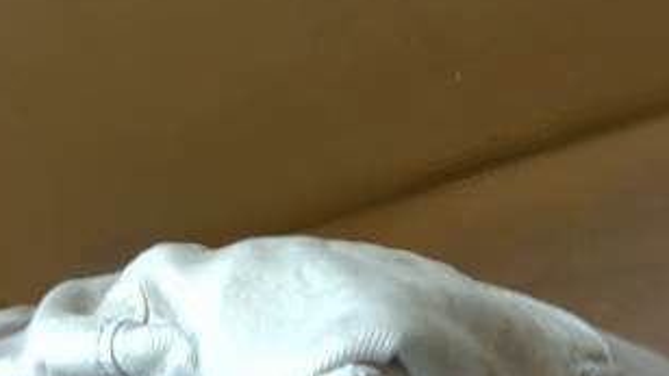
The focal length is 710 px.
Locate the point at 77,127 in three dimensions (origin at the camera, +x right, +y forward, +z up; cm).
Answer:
(-30.2, 80.3, 7.1)

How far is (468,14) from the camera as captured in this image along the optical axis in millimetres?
679

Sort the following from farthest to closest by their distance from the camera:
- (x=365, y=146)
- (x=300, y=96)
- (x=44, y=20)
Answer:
(x=365, y=146)
(x=300, y=96)
(x=44, y=20)

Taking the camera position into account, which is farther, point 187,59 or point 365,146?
point 365,146

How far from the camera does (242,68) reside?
2.406 feet

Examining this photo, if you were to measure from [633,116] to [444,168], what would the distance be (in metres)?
0.209

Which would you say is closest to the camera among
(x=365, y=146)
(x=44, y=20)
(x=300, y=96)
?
(x=44, y=20)

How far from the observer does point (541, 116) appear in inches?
30.53

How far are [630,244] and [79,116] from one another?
1.958 feet

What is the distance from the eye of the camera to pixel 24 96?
2.520ft

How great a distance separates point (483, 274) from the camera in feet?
2.471

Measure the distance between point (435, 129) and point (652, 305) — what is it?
282mm

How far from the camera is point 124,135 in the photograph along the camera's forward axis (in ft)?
2.662

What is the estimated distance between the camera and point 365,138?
0.807 metres

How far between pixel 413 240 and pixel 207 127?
0.889ft

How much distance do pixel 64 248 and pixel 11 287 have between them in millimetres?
168

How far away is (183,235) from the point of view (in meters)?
0.959

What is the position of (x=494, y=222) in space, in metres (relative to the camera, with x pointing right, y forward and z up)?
(0.172, 0.785, -0.037)

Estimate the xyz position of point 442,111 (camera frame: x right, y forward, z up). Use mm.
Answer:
(115, 776, 83)

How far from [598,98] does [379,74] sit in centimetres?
23.1

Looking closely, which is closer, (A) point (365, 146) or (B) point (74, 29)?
(B) point (74, 29)

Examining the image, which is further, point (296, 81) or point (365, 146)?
point (365, 146)

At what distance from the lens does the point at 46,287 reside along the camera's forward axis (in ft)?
3.546
